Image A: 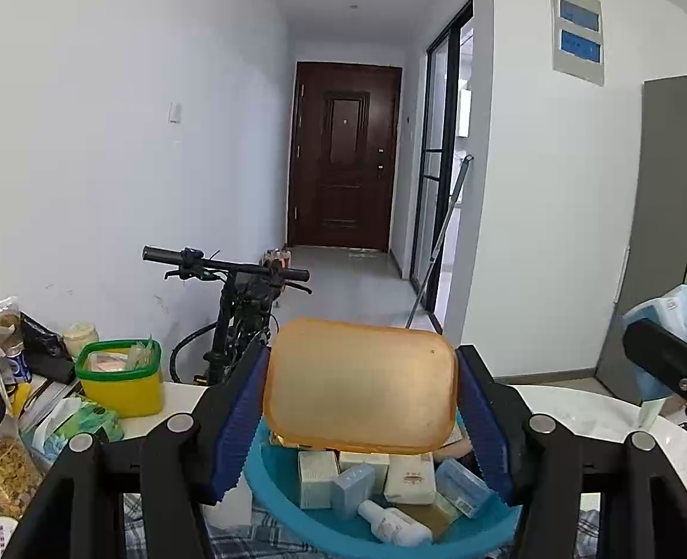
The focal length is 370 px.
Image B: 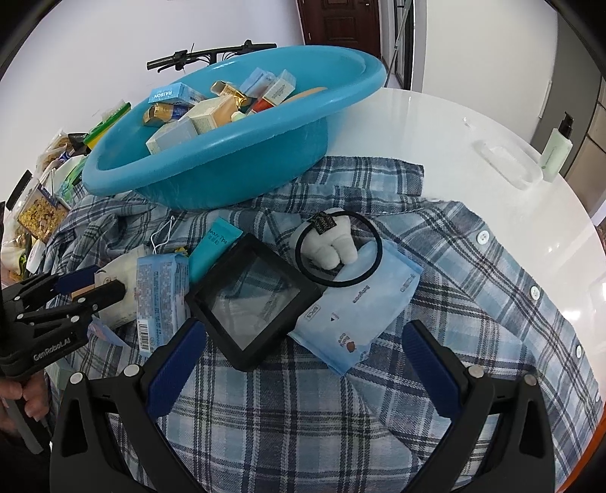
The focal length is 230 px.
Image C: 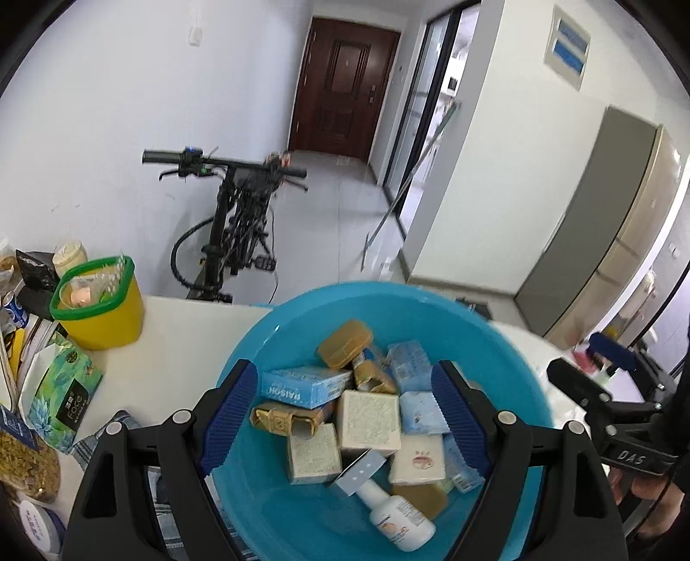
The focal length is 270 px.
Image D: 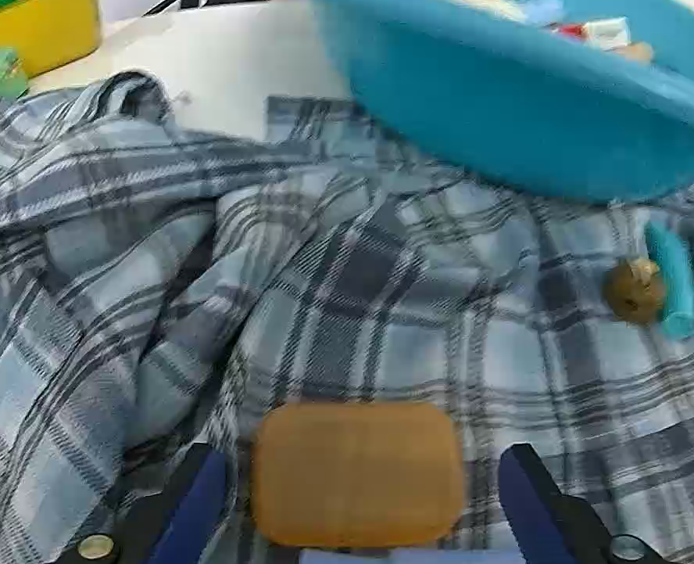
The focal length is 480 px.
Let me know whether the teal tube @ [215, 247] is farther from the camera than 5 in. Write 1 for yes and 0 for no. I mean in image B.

1

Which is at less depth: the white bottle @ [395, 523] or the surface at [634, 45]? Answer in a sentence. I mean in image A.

The nearer one is the white bottle @ [395, 523].

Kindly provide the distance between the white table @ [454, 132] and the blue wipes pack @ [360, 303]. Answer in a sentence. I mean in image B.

I'd say 11.5 in.

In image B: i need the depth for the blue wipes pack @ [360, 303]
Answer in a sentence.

I'd estimate 5.0 in.

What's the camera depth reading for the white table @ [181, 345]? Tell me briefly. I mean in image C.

Maybe 11.9 in.

